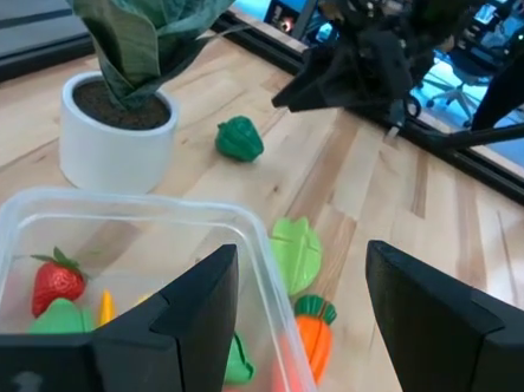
Only counting the approach direction, the red strawberry at (56, 283) is forward of the fingertip plane by 4.2 in.
To be in line with the red strawberry at (56, 283), the fingertips should slide 5.5 in to the left.
To point right at the red strawberry at (56, 283), the image-frame shift for the gripper is down.
